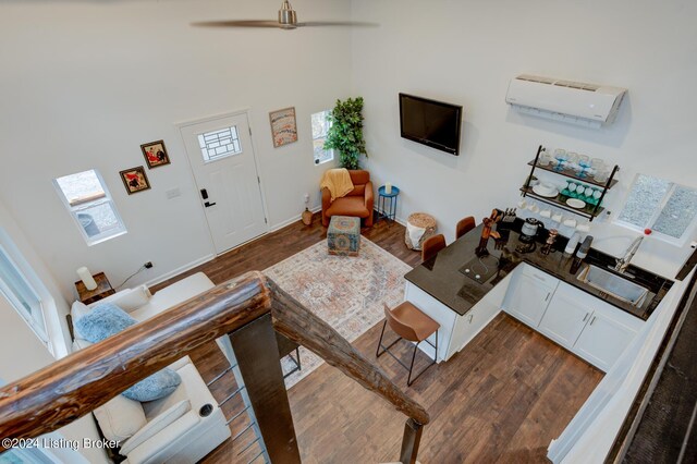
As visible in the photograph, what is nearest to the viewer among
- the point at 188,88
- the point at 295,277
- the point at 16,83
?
the point at 16,83

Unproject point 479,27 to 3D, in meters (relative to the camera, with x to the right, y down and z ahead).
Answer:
(1.58, -2.46, 4.04)

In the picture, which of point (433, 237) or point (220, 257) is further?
point (220, 257)

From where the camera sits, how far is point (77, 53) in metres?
3.51

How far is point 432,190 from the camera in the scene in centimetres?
546

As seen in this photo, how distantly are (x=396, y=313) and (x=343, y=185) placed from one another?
3.08 meters

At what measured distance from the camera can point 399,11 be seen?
15.7ft

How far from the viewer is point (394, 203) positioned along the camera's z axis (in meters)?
6.27

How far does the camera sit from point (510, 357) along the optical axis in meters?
3.99

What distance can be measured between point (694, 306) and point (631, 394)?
0.76 meters

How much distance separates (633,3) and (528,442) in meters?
4.17

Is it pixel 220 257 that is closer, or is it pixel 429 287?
pixel 429 287

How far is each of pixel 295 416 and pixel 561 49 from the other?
4719 millimetres

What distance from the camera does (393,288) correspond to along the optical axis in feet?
16.2

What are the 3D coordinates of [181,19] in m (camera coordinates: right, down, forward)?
(-1.99, -2.54, 3.99)

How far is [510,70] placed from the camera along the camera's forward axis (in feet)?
12.9

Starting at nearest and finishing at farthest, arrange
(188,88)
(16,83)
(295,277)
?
(16,83) < (188,88) < (295,277)

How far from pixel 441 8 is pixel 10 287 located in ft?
18.0

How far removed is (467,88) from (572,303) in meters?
2.92

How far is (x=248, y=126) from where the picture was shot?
5094 millimetres

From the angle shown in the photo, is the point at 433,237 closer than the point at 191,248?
Yes

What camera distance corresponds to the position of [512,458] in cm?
315

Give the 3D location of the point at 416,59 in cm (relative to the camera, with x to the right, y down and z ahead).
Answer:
(99, -250, 486)
